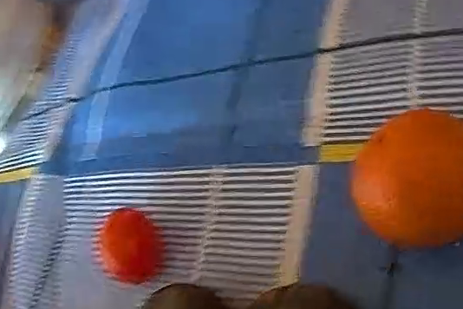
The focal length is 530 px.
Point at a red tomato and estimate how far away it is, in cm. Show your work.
Pixel: (128, 239)
Opposite edges: (129, 207), (129, 283)
Apparent size = 283 - 207 = 76 px
Real size: about 3.0 cm
Distance = focal length * real size / apparent size = 530 * 3.0 / 76 = 20.9 cm
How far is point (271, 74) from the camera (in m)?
0.22
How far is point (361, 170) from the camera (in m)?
0.15
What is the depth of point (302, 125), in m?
0.20
